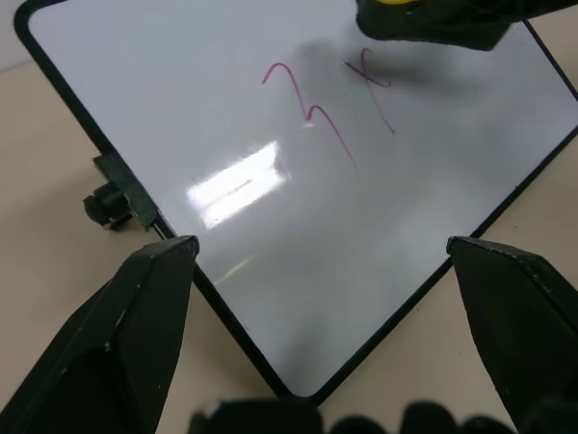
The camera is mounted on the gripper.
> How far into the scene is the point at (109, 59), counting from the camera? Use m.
0.158
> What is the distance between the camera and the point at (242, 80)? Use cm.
17.5
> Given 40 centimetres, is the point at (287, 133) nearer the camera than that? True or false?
True.
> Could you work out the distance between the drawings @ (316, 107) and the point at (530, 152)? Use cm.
14.6
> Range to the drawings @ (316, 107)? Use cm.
18.6
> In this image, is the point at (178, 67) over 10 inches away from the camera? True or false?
False.
